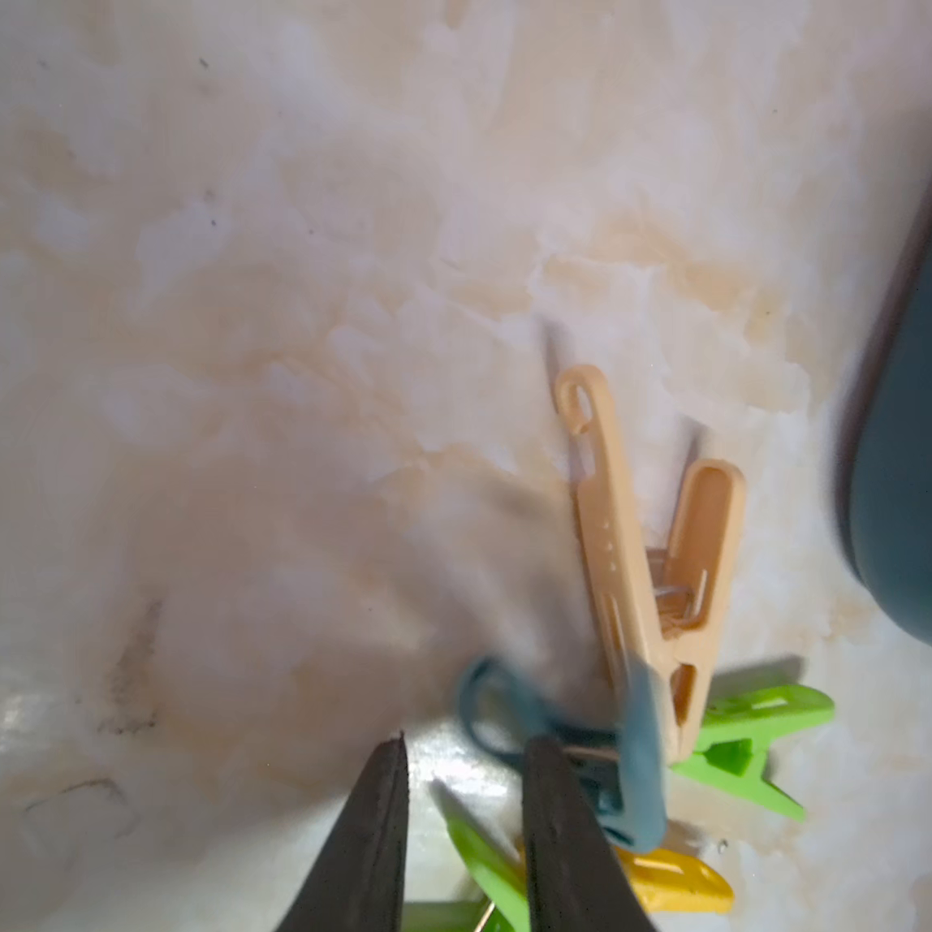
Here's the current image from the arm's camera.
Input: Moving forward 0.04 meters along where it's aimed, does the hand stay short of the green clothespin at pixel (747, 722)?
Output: No.
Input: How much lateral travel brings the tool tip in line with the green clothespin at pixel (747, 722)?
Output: 0.063 meters to the right.
